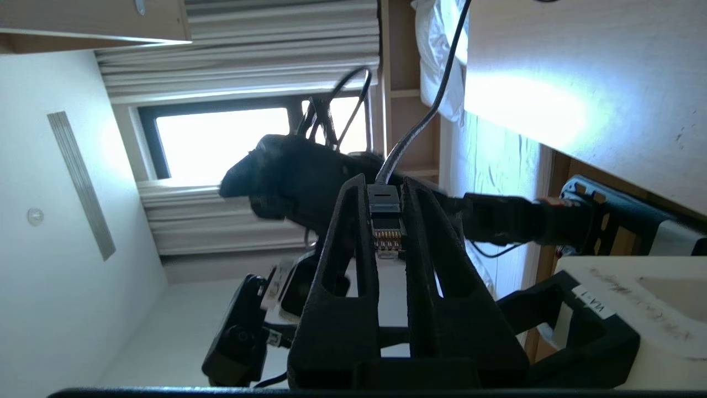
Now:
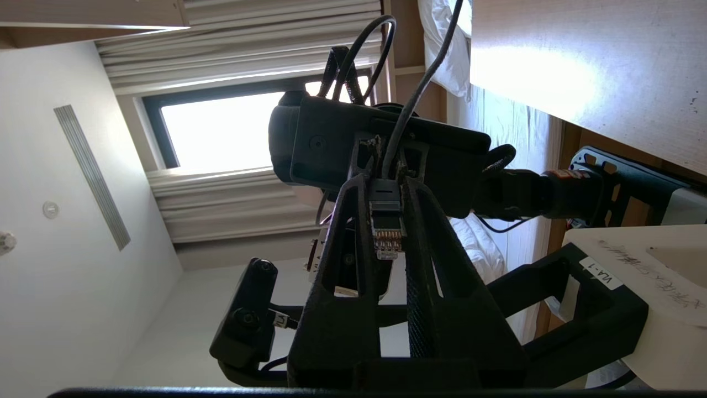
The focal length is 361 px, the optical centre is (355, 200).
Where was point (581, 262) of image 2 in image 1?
[573, 290]
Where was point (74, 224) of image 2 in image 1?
[59, 232]
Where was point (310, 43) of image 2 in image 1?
[308, 63]
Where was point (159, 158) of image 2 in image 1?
[151, 169]
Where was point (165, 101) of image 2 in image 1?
[161, 112]
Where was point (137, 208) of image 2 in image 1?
[125, 218]
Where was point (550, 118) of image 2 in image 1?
[541, 147]
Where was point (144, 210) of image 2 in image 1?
[132, 220]
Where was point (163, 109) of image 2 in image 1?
[159, 120]
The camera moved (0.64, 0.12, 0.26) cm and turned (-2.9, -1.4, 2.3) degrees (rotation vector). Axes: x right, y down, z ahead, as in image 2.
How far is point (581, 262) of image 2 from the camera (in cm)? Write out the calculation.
Match in image 1: (573, 290)
Lens distortion: small
Corrected for the turn = (573, 290) rotated by (2.9, 1.4, -2.3) degrees = (586, 263)
Parallax in x = 586 - 581 = 5 px, too small to triangulate
Depth by eye ≈ 29.4 cm
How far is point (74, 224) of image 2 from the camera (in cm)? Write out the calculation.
Match in image 1: (59, 232)
Lens distortion: small
Corrected for the turn = (59, 232) rotated by (2.9, 1.4, -2.3) degrees = (76, 225)
Parallax in x = 76 - 74 = 2 px, too small to triangulate
Depth by eye ≈ 173.3 cm
